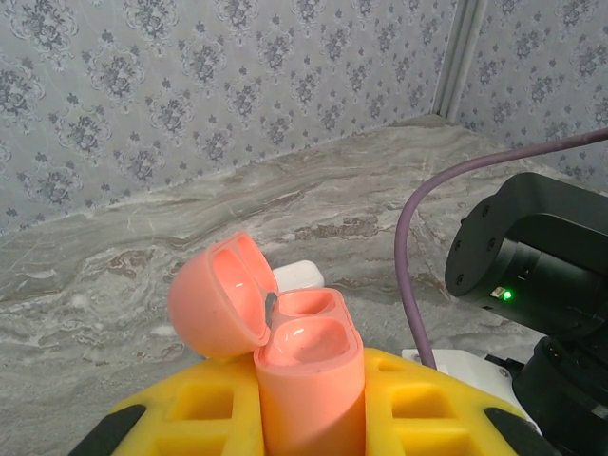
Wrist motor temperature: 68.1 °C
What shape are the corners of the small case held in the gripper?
The case has smooth, rounded corners.
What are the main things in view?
Open case, yellow gripper fingers, purple cable, black robot part, small white object, marbled surface, wallpapered wall
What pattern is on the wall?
The wall has a repeating floral pattern.
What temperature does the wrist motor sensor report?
The wrist motor sensor reports 68.1 °C.
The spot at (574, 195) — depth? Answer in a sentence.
In camera coordinates, the spot at (574, 195) has a depth of 16.7 cm.
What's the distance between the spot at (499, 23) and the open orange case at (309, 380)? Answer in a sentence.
The spot at (499, 23) and the open orange case at (309, 380) are 88.3 cm apart.
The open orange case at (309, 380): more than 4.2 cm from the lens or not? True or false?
true
